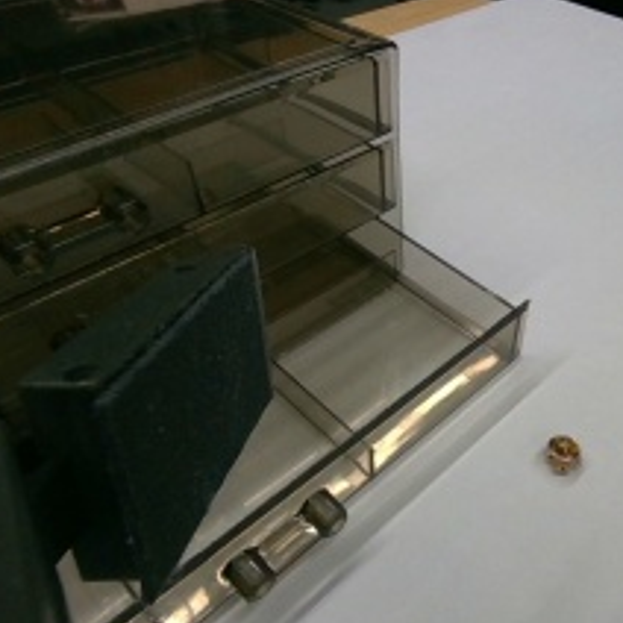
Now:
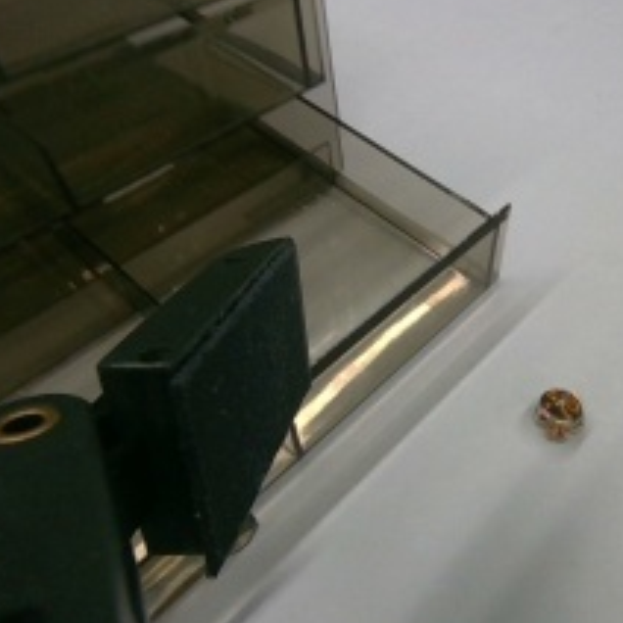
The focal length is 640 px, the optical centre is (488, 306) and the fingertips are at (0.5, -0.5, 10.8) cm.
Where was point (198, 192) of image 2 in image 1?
[294, 285]
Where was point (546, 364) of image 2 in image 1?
[554, 419]
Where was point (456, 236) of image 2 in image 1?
[488, 322]
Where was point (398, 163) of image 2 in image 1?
[445, 266]
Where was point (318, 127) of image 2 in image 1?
[388, 240]
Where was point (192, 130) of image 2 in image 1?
[304, 243]
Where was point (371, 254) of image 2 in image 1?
[422, 335]
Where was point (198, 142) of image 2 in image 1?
[302, 252]
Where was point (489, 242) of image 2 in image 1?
[513, 327]
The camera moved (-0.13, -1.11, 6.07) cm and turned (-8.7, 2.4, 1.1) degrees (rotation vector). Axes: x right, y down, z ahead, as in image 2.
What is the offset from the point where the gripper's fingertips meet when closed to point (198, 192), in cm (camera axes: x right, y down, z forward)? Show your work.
Same point in image 1: (294, 285)
Lens distortion: small
Corrected for the turn = (294, 285) rotated by (8.7, -2.4, -1.1) degrees = (259, 190)
Disparity in x = 259 − 198 = 61 px
Pixels from centre = 259 − 488 = -229 px
Depth = (focal length × move right − pixels from centre × move ahead) / disparity = (640 × (-0.13) − (-229) × 6.07) / 61 = (-83.2 − (-1390.03)) / 61 = 1306.83 / 61 = 21.4 cm
Right of the camera = (x − centre x) × depth / focal length = (198 − 488) × 21.4 / 640 = -9.7 cm
Down from the camera = (y − centre y) × depth / focal length = (192 − 306) × 21.4 / 640 = -3.8 cm
From the fingertips = (right, down, depth) − fingertips = (-9.7, -3.8, 21.4) − (0.5, -0.5, 10.8) = (-10.2, -3.3, 10.6) cm
Is that point where the fingertips would close? no
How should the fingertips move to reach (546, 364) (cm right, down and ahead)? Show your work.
Same point in image 1: (554, 419)
Lens distortion: small
Corrected for the turn = (554, 419) rotated by (8.7, -2.4, -1.1) degrees = (527, 319)
Disparity in y = 319 − 364 = -45 px
Pixels from centre = 319 − 306 = 13 px
Depth = (focal length × move down − pixels from centre × move ahead) / disparity = (640 × (-1.11) − 13 × 6.07) / (-45) = (-710.4 − 78.91) / (-45) = -789.31 / (-45) = 17.5 cm
Right of the camera = (x − centre x) × depth / focal length = (546 − 488) × 17.5 / 640 = 1.6 cm
Down from the camera = (y − centre y) × depth / focal length = (364 − 306) × 17.5 / 640 = 1.6 cm
From the fingertips = (right, down, depth) − fingertips = (1.6, 1.6, 17.5) − (0.5, -0.5, 10.8) = (1.1, 2.1, 6.7) cm
Is that point where the fingertips would close? no
